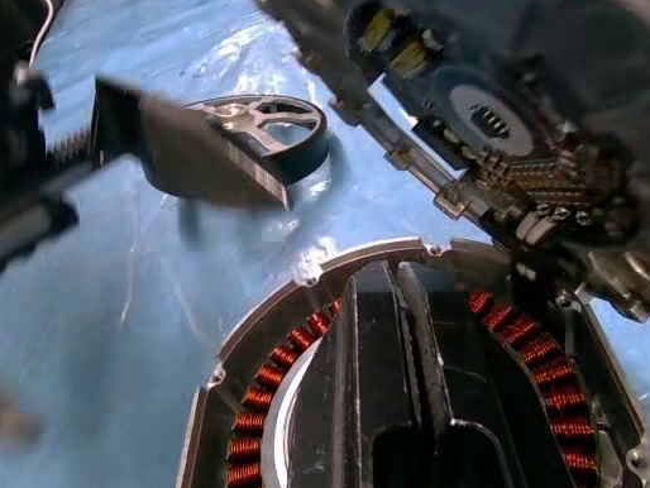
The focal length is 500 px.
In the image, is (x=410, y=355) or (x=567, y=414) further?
(x=567, y=414)

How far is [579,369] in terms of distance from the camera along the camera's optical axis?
10.7 centimetres

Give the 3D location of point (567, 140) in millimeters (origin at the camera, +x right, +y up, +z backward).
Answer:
(34, 15, -69)

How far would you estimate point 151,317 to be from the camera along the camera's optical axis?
0.190 meters

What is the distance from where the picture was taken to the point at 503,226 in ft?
0.350

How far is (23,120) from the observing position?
135 millimetres

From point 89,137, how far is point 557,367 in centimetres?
14.3

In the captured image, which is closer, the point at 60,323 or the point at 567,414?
the point at 567,414

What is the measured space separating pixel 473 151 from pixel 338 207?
0.111 metres

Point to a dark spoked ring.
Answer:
(271, 130)

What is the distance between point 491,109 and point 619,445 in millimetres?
70

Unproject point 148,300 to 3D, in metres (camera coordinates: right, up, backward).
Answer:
(-0.069, -0.022, -0.197)

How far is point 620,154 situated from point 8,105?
13.8 cm

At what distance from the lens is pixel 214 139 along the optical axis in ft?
0.429

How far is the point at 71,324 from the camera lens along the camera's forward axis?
0.663 ft

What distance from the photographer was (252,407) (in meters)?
0.126

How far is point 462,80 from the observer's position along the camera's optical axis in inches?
2.98
